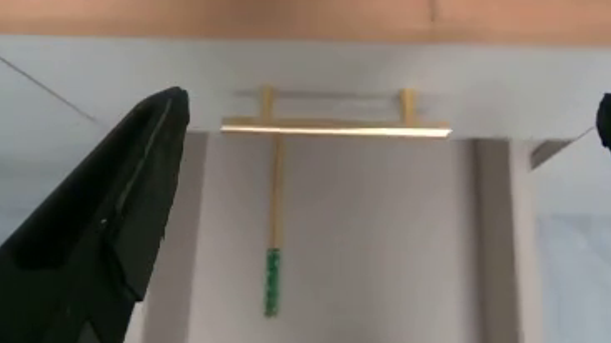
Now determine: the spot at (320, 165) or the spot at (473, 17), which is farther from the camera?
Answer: The spot at (320, 165).
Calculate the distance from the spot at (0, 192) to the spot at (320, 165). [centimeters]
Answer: ~56cm.
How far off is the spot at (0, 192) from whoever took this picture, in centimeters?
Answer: ~91cm.
